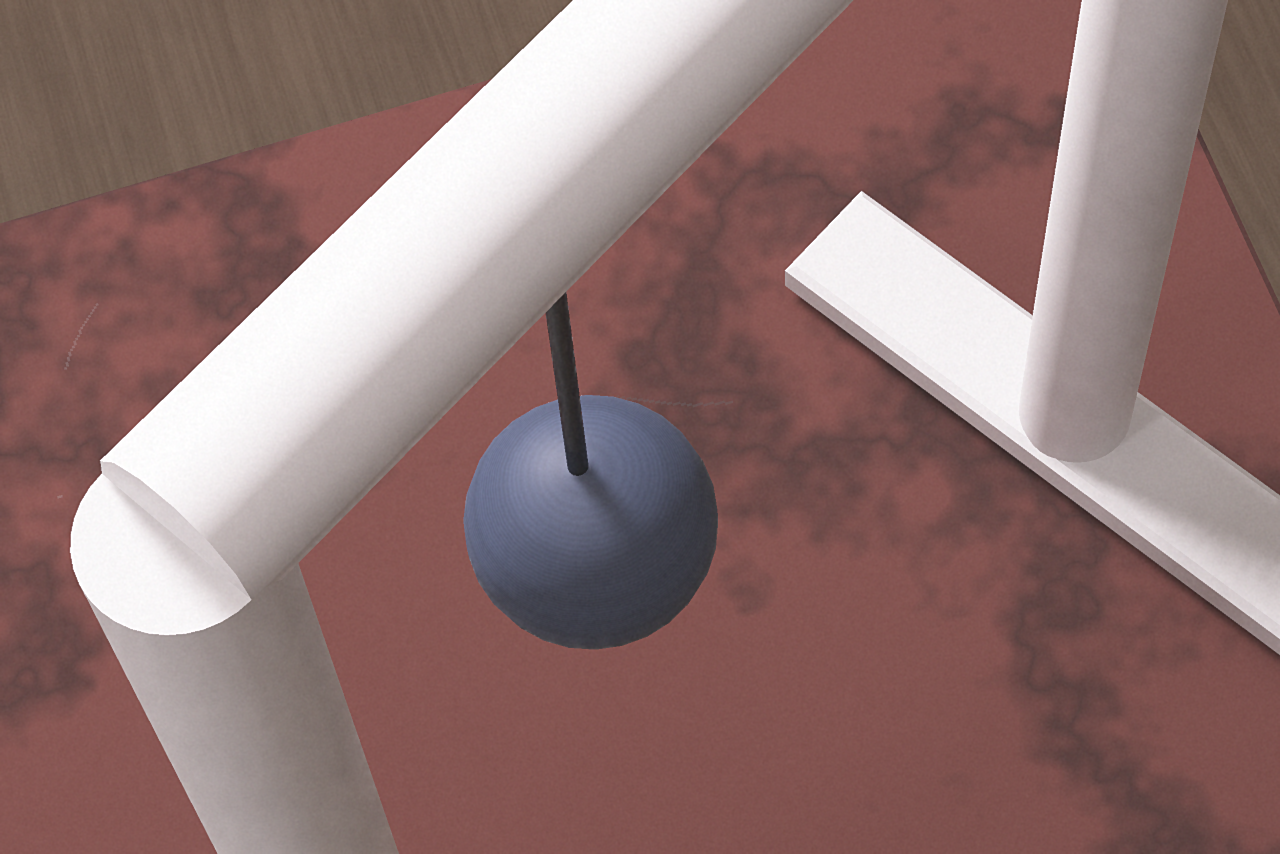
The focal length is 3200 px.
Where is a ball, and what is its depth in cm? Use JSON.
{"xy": [592, 525], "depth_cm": 51.7}
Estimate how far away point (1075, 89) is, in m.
0.639
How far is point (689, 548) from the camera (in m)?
0.525
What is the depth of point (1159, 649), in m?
0.770
